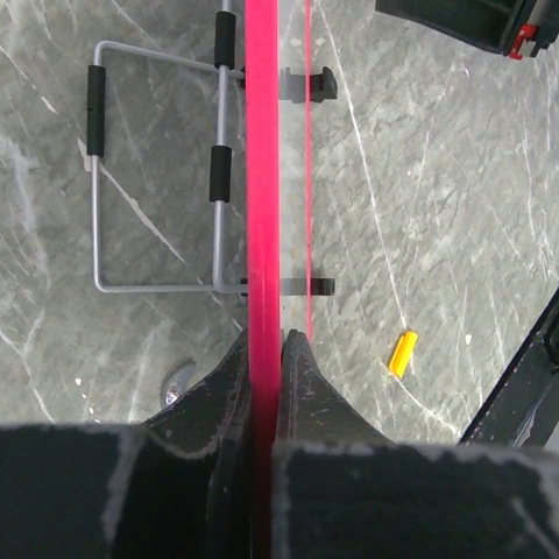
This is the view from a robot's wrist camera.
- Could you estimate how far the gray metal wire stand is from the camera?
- The camera is 345 mm from the gray metal wire stand.
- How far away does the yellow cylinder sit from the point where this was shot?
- Estimated at 450 mm.
